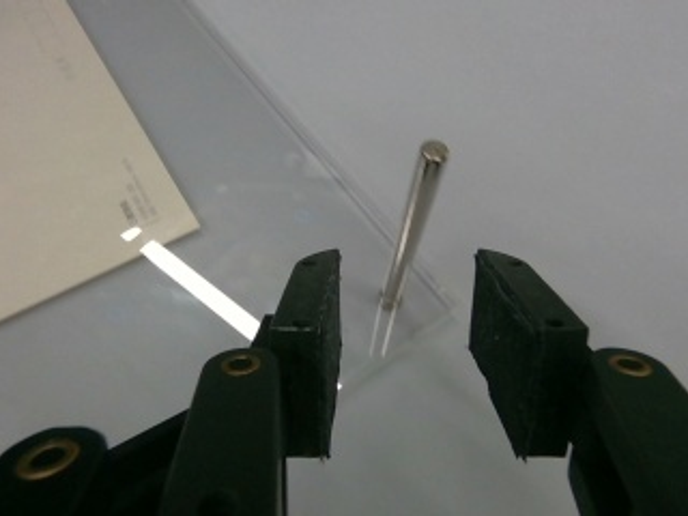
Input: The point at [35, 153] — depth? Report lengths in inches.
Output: 6.8
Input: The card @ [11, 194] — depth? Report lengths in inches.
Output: 6.5
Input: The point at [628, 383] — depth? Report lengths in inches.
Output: 2.5
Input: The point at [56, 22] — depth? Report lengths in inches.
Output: 8.3
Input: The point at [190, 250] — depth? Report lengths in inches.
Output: 6.2
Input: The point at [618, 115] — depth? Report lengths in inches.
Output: 7.9
